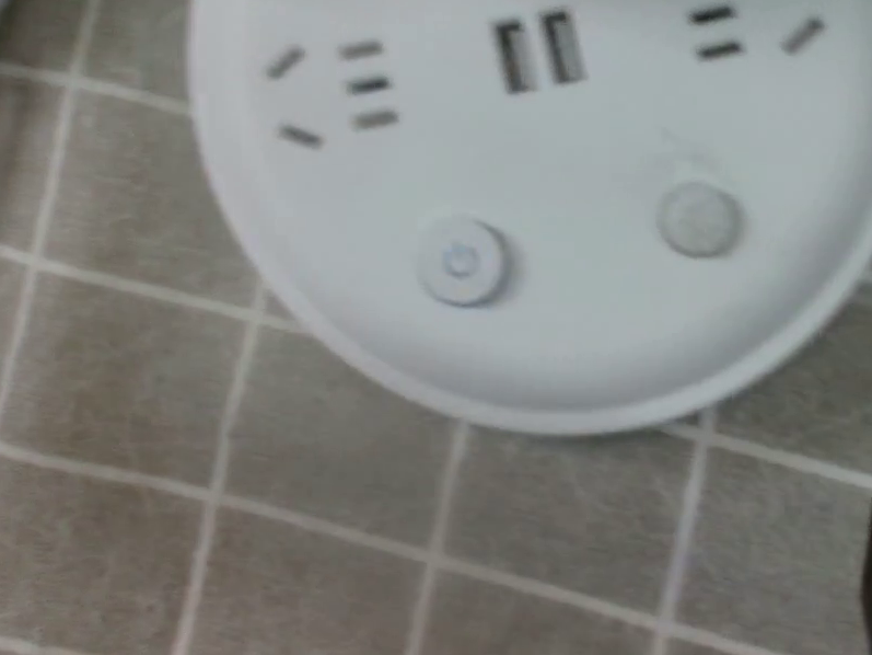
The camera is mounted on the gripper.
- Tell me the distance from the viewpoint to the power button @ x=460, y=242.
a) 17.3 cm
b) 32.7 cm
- a
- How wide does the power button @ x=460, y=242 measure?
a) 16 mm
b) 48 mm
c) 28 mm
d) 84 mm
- a
